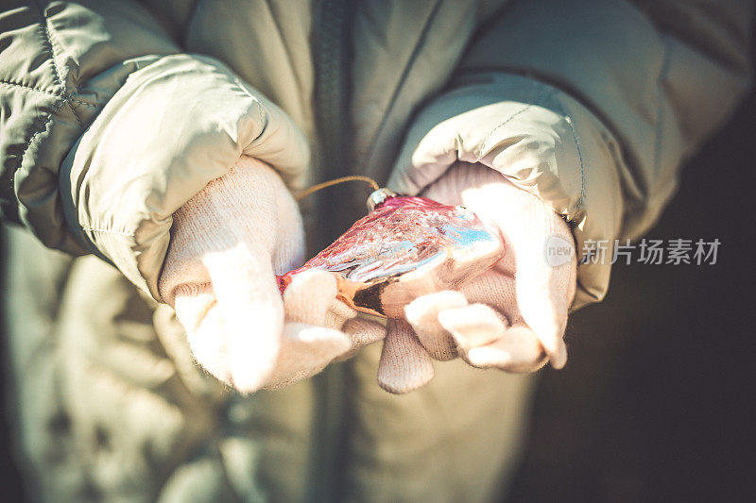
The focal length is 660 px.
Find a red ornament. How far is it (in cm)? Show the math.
Pixel: (405, 253)
Edges: (279, 281), (500, 232)
Size in pixels = √((500 - 279)² + (281 - 232)²) = 226 px
Physical size ≈ 10.7 cm
Distance from the camera = focal length × physical size / size in pixels = 660 × 10.7 / 226 = 31.2 cm
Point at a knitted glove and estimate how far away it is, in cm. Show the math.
Pixel: (245, 282)
Edges: (218, 178), (271, 386)
Size in pixels = √((271 - 218)² + (386 - 178)²) = 215 px
Physical size ≈ 9.3 cm
Distance from the camera = focal length × physical size / size in pixels = 660 × 9.3 / 215 = 28.5 cm
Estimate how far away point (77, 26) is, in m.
0.322
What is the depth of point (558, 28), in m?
0.389
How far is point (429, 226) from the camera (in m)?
0.319
